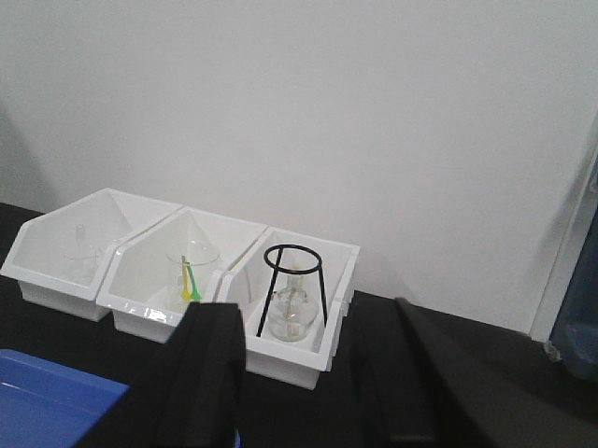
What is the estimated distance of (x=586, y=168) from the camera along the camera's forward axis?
2.119ft

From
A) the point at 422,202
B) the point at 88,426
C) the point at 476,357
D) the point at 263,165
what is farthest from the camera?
the point at 263,165

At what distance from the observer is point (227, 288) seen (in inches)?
22.73

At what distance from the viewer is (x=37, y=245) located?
672 millimetres

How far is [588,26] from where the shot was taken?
1.953 ft

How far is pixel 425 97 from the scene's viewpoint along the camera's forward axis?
26.68 inches

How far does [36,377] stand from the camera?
51.6 centimetres

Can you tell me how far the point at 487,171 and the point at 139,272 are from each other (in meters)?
0.522

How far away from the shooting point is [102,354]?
0.588 meters

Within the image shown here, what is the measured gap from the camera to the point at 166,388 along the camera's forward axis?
80 mm

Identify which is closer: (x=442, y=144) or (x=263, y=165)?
(x=442, y=144)

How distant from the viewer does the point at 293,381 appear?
0.574m

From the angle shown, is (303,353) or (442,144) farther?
(442,144)

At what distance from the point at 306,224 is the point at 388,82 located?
269 mm

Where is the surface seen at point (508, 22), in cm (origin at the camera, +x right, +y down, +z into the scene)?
(28.0, -25.0, 62.0)

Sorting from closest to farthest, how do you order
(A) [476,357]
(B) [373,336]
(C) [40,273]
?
(B) [373,336] → (C) [40,273] → (A) [476,357]

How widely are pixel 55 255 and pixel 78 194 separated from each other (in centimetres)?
25.5

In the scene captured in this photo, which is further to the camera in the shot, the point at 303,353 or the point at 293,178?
the point at 293,178

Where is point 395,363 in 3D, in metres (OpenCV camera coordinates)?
(0.019, 0.030, 0.091)

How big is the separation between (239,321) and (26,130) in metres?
0.963

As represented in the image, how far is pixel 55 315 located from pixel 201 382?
65.8cm

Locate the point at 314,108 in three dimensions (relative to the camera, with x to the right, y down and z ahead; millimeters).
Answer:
(27, -161, 729)

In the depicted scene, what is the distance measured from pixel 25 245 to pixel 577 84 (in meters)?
0.782
